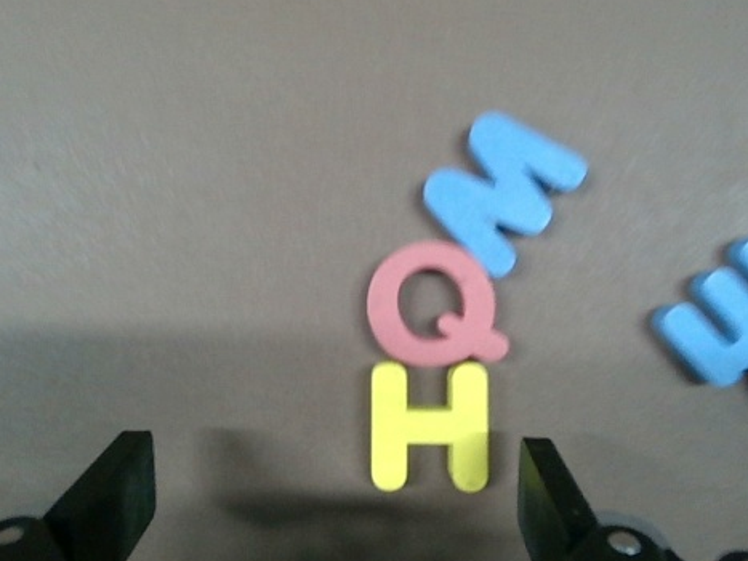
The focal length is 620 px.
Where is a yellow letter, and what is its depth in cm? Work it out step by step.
Pixel: (458, 425)
Edges: (372, 427), (487, 427)
Apparent size = 487 - 372 = 115 px
Real size ≈ 2.9 cm
Distance = focal length * real size / apparent size = 620 * 2.9 / 115 = 15.6 cm
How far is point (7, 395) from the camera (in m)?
0.167
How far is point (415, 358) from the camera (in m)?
0.159
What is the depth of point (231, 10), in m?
0.176
